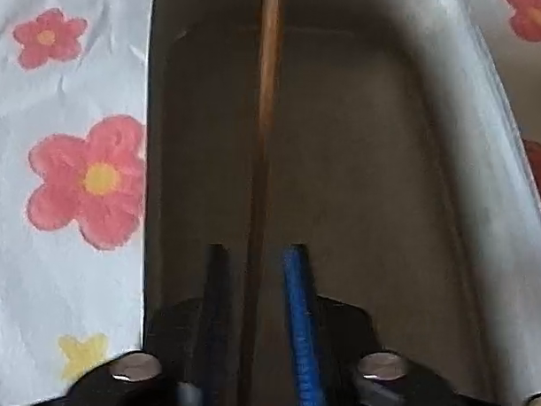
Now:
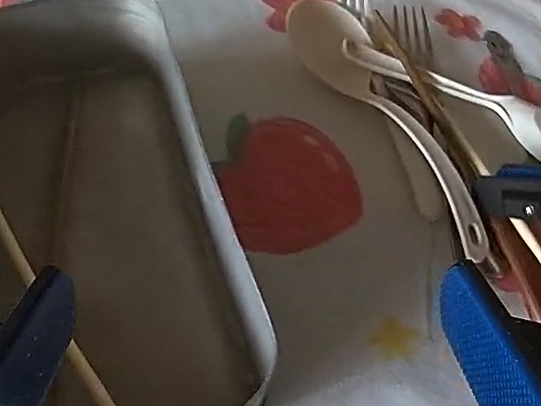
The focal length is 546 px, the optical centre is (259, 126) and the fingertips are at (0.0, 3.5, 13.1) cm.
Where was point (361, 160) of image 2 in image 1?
out of view
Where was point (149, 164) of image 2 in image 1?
[399, 162]
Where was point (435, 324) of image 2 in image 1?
out of view
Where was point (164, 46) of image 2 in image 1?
[460, 33]
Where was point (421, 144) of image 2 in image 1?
out of view
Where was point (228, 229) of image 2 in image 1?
out of view
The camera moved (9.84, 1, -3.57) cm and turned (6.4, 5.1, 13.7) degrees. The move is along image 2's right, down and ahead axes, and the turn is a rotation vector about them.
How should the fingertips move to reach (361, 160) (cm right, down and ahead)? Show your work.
Match in image 1: out of view, so can't triangulate
Depth ≈ 27.0 cm
Right of the camera = (x - centre x) * depth / focal length = (361 - 259) * 27.0 / 546 = 5.0 cm
Down from the camera = (y - centre y) * depth / focal length = (160 - 126) * 27.0 / 546 = 1.7 cm
From the fingertips = (right, down, depth) - fingertips = (5.0, 1.7, 27.0) - (0.0, 3.5, 13.1) = (5.0, -1.8, 13.9) cm
Between the fingers? no
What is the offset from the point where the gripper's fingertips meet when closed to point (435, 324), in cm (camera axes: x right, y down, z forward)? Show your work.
Match in image 1: out of view, so can't triangulate
Depth ≈ 21.3 cm
Right of the camera ≈ 7.5 cm
Down from the camera ≈ 8.4 cm
From the fingertips = (right, down, depth) - fingertips = (7.5, 8.4, 21.3) - (0.0, 3.5, 13.1) = (7.5, 4.9, 8.2) cm
Between the fingers? no
